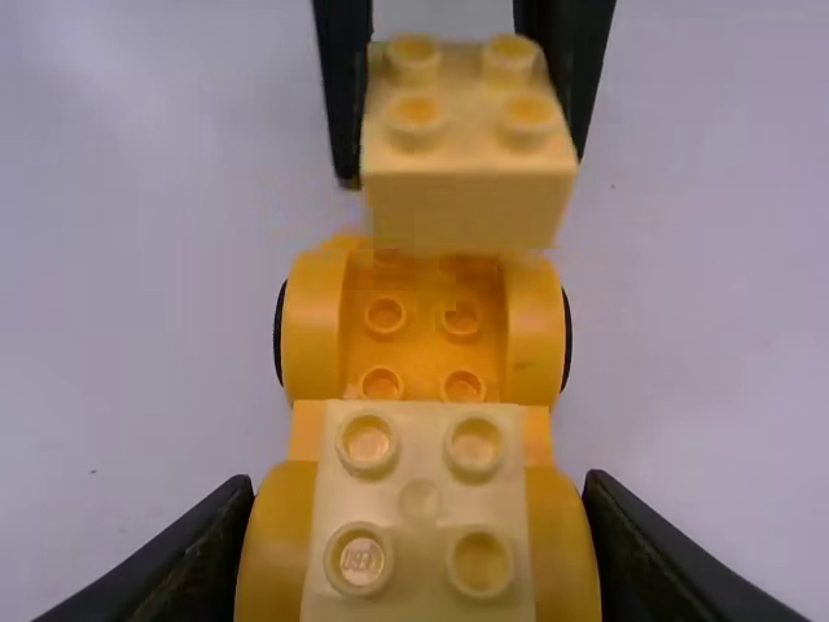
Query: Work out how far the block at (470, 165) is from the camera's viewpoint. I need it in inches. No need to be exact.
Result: 3 inches
